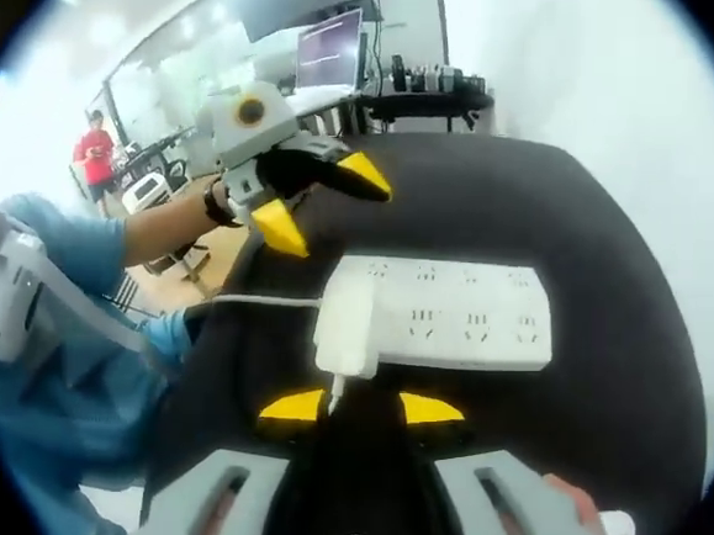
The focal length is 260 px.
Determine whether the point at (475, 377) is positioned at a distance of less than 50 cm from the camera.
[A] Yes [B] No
[A]

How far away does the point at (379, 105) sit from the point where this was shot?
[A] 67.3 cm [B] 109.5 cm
[B]

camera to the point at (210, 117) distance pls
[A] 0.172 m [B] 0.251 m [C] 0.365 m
[A]

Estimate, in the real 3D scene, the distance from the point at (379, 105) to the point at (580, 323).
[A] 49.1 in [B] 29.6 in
[A]

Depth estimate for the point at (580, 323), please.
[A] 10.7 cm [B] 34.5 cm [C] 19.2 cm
[C]

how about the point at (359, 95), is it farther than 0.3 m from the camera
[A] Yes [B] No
[A]

